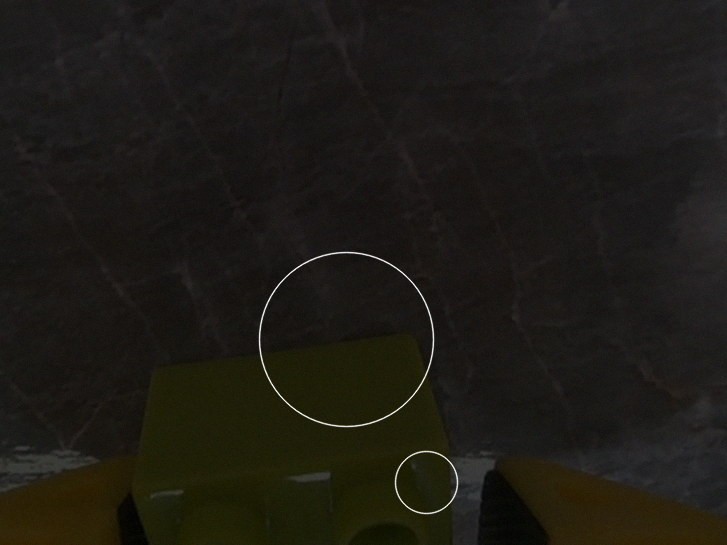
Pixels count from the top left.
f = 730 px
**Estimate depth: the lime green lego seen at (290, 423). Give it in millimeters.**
79 millimetres

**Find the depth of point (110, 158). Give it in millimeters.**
73 millimetres

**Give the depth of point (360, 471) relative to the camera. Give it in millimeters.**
76 millimetres

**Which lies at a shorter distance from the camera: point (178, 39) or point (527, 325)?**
Point (178, 39)

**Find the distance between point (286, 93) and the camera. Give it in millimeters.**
72 millimetres

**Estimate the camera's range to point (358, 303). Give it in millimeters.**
86 millimetres

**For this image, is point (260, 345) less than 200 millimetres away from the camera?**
Yes

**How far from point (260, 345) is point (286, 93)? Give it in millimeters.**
31 millimetres

